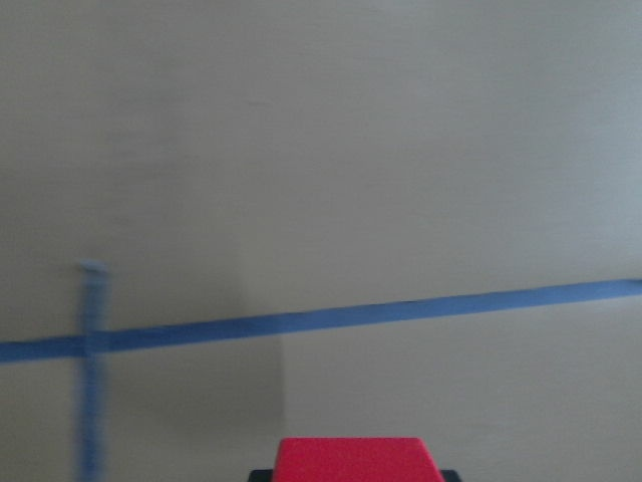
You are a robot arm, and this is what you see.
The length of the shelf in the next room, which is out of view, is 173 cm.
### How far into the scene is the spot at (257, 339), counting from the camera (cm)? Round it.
22 centimetres

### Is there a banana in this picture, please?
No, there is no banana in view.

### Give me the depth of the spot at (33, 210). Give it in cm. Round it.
21 centimetres

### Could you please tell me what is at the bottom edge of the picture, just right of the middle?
It is a bright red, block-like object with dark parts on either side.

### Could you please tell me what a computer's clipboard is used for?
It temporarily holds copied or cut content so that it can be pasted elsewhere.

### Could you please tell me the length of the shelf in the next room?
173 cm

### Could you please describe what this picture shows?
A pale, slightly blurry surface is marked with crossing strips of blue tape, and a bright red object with dark parts on either side sits at the bottom edge.

